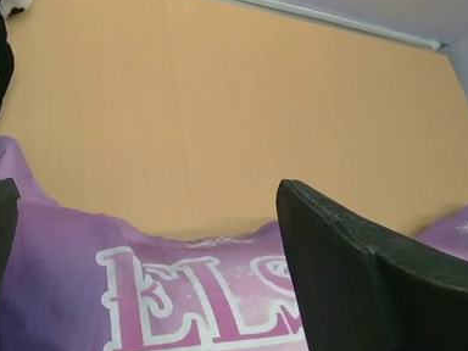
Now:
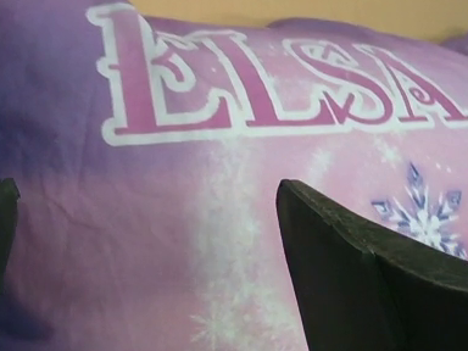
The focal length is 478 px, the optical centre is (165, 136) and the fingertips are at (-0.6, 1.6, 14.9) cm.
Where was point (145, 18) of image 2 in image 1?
[139, 255]
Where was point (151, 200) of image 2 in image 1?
out of view
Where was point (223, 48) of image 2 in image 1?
[198, 275]
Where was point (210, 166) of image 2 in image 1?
out of view
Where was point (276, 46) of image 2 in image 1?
[243, 268]
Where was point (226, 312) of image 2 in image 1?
out of view
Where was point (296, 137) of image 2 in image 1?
[255, 348]
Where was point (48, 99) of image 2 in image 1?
[65, 328]
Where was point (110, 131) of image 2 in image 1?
out of view
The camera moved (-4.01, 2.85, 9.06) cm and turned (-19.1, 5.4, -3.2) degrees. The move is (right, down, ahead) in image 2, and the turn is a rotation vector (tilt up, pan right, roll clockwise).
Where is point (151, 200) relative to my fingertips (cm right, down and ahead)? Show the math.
Same point in image 1: out of view, so can't triangulate
Depth ~ 19.9 cm
Right of the camera = (x - centre x) * depth / focal length = (151 - 165) * 19.9 / 478 = -0.6 cm
Down from the camera = (y - centre y) * depth / focal length = (200 - 136) * 19.9 / 478 = 2.7 cm
From the fingertips = (right, down, depth) - fingertips = (-0.6, 2.7, 19.9) - (-0.6, 1.6, 14.9) = (0.0, 1.1, 5.0) cm
Between the fingers? no
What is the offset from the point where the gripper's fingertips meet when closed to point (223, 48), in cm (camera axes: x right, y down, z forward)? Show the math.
Same point in image 1: (198, 275)
Lens distortion: small
Corrected for the turn = (198, 275) rotated by (19.1, -5.4, 3.2) degrees = (149, 112)
Parallax in x = 149 - 223 = -74 px
Pixels from centre = 149 - 165 = -16 px
Depth = (focal length * move right - pixels from centre * move ahead) / parallax = (478 * (-4.01) - (-16) * 9.06) / (-74) = (-1916.78 - (-144.96)) / (-74) = -1771.82 / (-74) = 23.9 cm
Right of the camera = (x - centre x) * depth / focal length = (223 - 165) * 23.9 / 478 = 2.9 cm
Down from the camera = (y - centre y) * depth / focal length = (48 - 136) * 23.9 / 478 = -4.4 cm
From the fingertips = (right, down, depth) - fingertips = (2.9, -4.4, 23.9) - (-0.6, 1.6, 14.9) = (3.5, -6.0, 9.0) cm
Between the fingers? no
